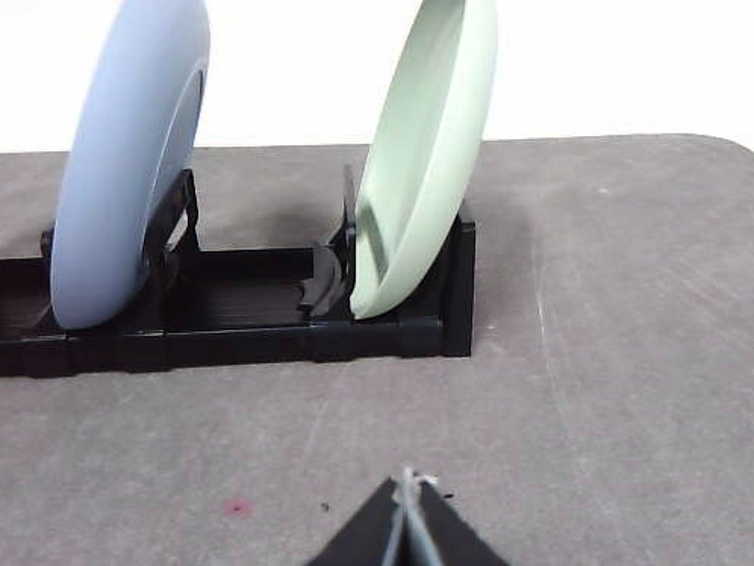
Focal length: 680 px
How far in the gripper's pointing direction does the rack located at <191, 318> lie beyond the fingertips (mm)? It's 277 mm.
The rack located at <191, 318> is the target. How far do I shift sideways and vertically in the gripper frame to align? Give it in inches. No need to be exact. Go 5 in left and 2 in down.
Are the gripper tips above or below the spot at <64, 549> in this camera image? In the camera image, the gripper tips are above the spot at <64, 549>.
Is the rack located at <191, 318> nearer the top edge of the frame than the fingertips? Yes.
